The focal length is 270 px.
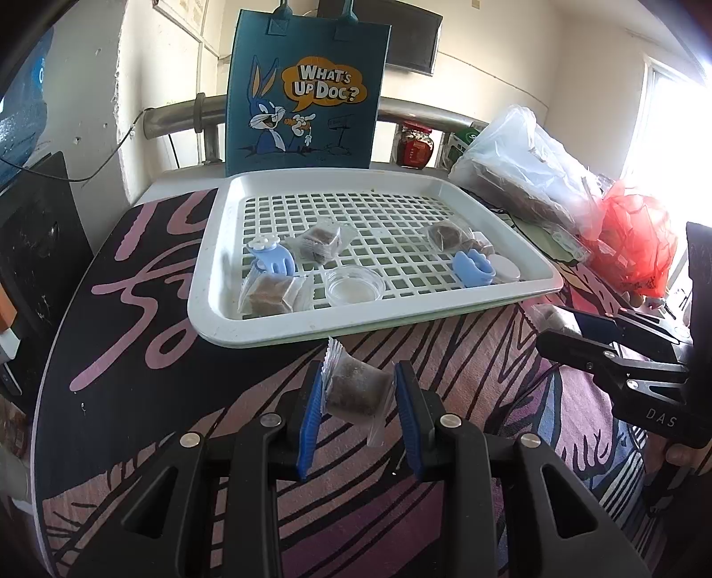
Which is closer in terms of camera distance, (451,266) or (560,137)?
(451,266)

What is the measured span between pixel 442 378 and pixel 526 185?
1.391 feet

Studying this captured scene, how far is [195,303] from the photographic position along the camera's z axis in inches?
5.21

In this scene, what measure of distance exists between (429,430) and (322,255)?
0.515ft

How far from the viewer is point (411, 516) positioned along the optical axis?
0.098 meters

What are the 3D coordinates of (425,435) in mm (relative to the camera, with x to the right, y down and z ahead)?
(20, 40, 72)

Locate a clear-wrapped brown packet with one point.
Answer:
(356, 391)

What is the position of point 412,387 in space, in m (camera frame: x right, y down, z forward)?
(0.021, 0.033, 0.097)

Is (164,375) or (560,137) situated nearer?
(164,375)

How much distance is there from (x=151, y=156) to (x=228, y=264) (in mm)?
427

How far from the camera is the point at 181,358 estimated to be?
142 mm

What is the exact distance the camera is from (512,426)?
139mm

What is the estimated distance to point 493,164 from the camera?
42.2cm

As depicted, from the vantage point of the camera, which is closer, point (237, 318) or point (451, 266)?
point (237, 318)

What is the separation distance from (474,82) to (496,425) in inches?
83.31

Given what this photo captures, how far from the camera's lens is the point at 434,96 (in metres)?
1.373

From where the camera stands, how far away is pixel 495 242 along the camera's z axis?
29.0cm

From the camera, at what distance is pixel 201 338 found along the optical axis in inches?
6.14
